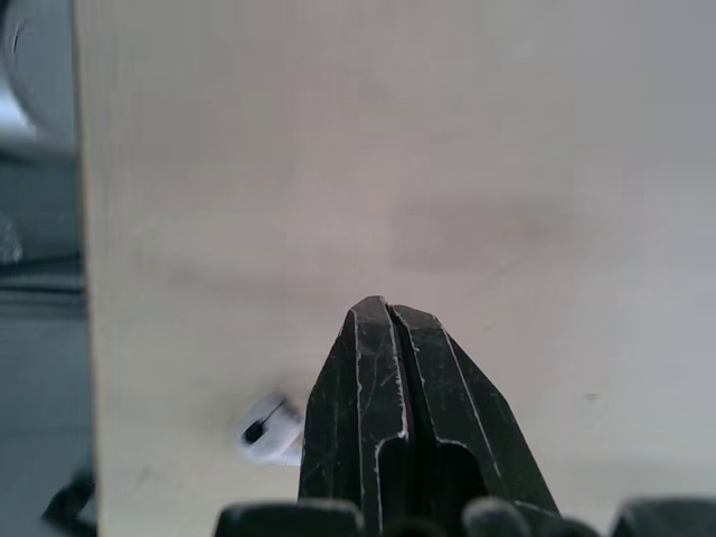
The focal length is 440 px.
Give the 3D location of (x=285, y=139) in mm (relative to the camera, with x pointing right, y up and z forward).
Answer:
(-18, 32, 108)

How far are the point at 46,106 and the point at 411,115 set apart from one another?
18.7 cm

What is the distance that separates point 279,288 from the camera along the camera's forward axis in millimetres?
114

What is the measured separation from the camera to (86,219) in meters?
0.110

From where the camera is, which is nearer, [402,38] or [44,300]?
[402,38]

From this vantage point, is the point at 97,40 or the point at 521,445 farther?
the point at 97,40

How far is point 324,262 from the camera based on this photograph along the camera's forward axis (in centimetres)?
11.3

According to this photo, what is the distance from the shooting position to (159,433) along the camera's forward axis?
0.122 m

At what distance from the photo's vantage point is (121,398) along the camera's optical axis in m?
0.120

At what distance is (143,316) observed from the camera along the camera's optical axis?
11.7cm

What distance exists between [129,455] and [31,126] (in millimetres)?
166

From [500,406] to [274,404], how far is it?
71 mm

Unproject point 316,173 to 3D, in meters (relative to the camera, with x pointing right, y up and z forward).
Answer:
(-0.011, 0.024, 0.110)

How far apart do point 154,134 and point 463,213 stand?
0.261 feet

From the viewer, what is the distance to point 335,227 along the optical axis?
4.41 inches

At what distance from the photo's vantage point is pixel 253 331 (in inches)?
4.64

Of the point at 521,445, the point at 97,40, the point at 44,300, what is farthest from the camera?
the point at 44,300

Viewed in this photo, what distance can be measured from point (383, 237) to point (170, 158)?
0.057 meters

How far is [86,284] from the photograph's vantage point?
0.114 metres

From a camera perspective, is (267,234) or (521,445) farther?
(267,234)

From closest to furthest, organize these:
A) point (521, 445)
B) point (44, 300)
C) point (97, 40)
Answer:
point (521, 445) < point (97, 40) < point (44, 300)

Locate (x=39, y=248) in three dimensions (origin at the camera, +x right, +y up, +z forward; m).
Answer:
(-0.586, 0.039, 0.793)

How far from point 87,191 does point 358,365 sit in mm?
86
